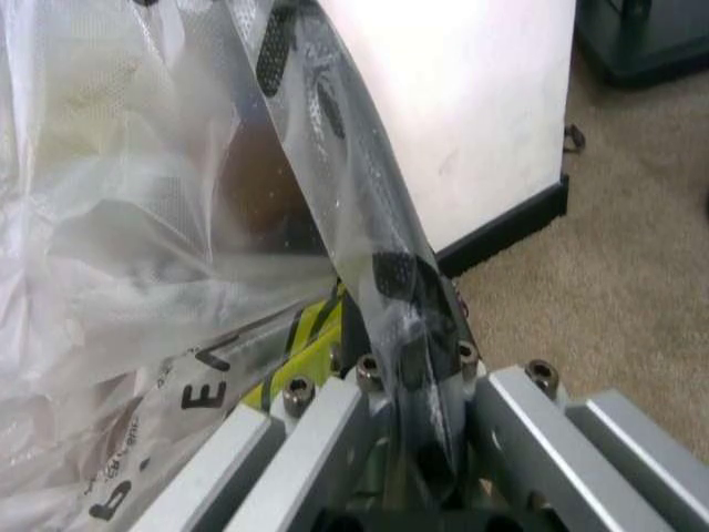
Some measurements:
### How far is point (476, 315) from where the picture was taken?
520 millimeters

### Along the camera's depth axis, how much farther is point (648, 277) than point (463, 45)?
73 millimeters

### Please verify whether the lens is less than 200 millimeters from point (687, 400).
no

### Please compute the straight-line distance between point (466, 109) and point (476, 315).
217 millimeters

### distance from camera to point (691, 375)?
396 millimeters

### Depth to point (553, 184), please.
539 millimeters

